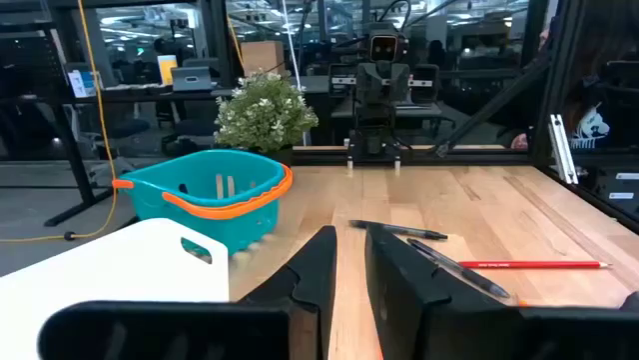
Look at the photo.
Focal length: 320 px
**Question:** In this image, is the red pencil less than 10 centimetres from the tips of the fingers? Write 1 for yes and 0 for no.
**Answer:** 0

